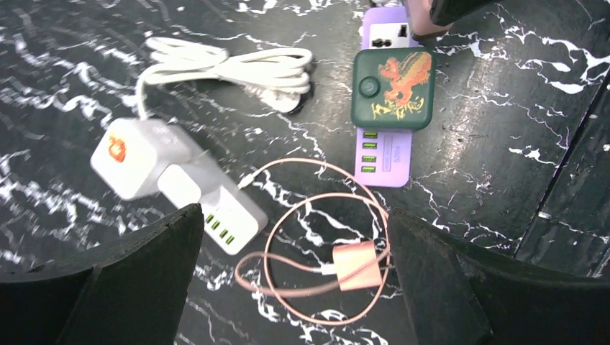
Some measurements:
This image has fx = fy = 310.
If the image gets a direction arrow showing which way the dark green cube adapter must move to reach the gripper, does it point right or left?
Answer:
left
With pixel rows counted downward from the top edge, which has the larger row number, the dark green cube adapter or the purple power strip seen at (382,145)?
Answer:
the purple power strip
